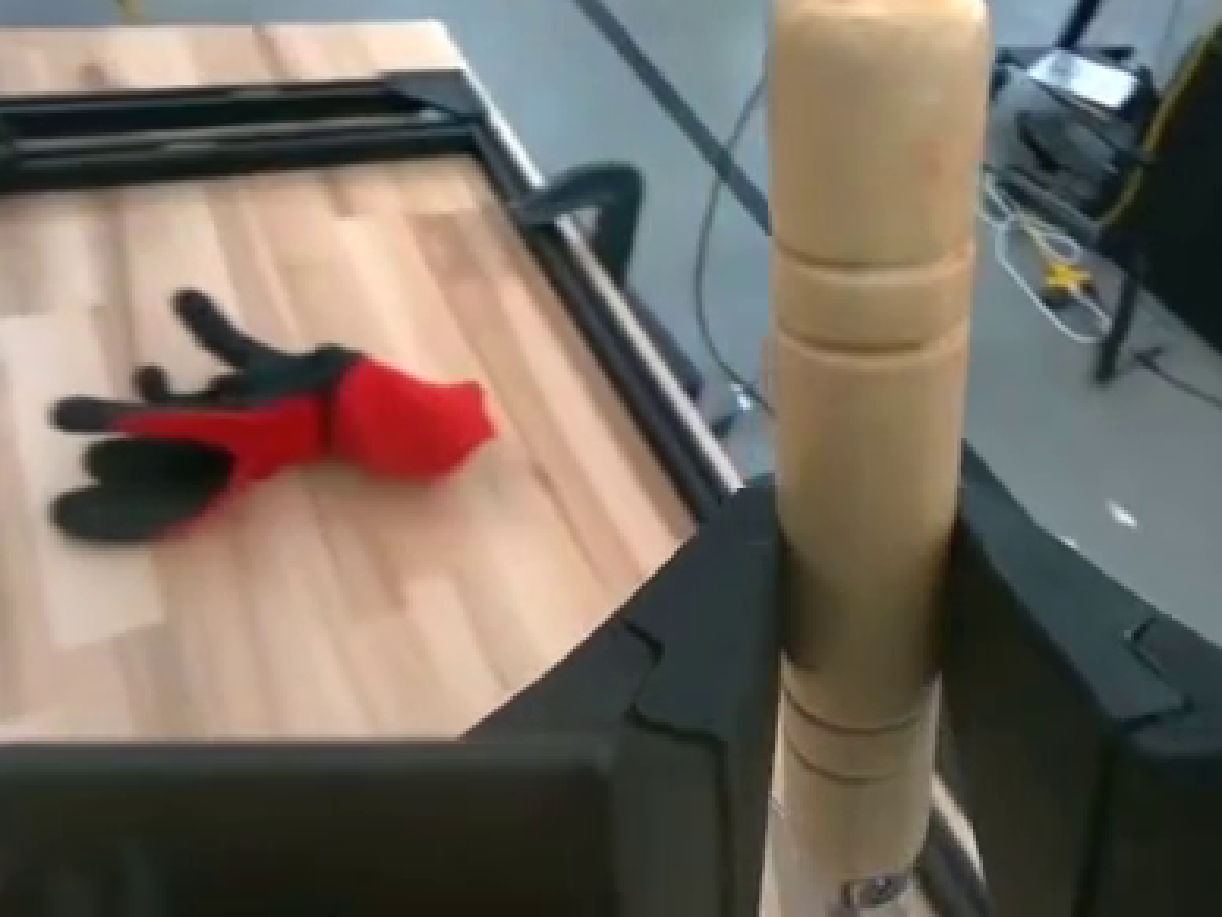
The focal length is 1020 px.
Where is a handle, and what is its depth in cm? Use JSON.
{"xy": [883, 39], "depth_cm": 7.0}
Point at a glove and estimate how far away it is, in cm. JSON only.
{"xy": [303, 408], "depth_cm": 48.4}
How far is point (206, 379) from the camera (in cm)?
53.8
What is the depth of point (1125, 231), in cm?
253.5
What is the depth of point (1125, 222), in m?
2.530
